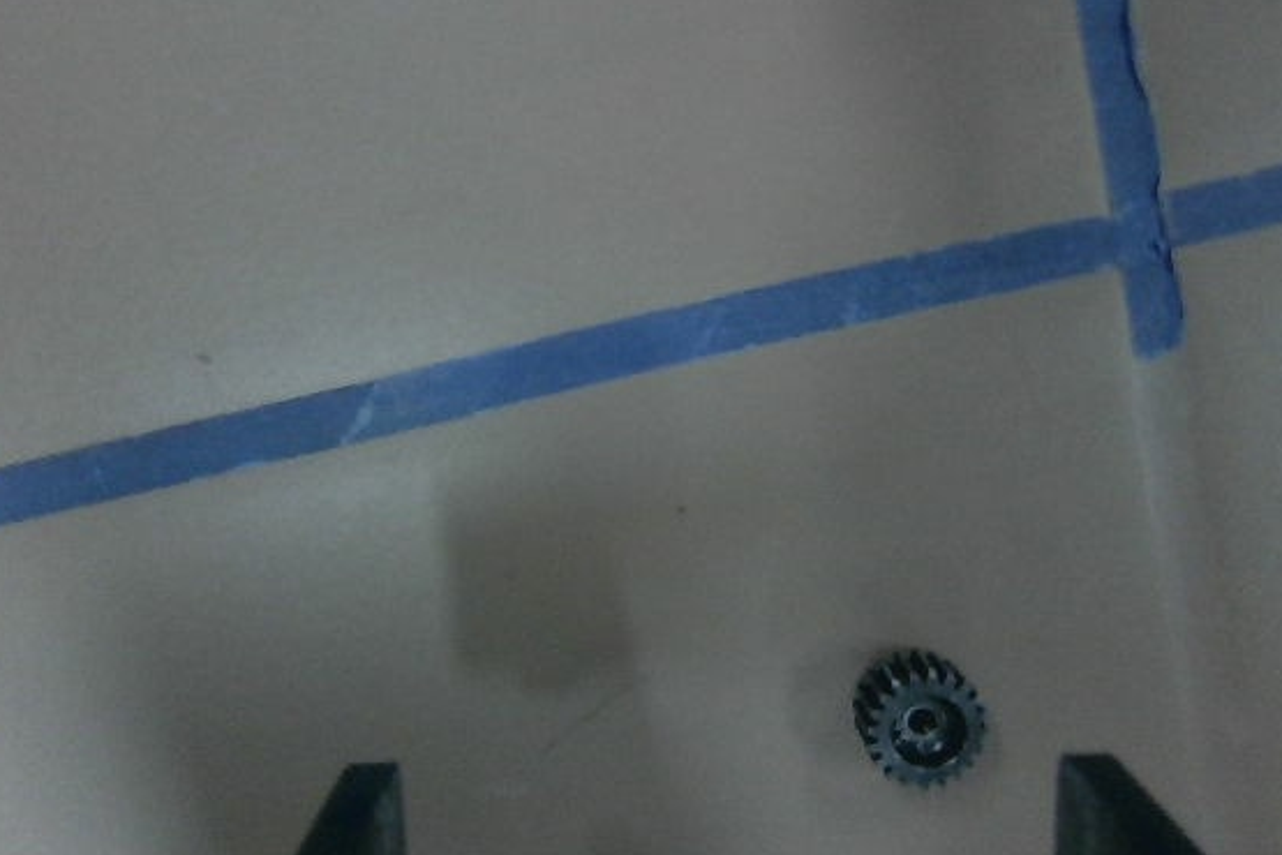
1. Give me the width of the small black gear, please. Answer in mm.
Looks like 21 millimetres.
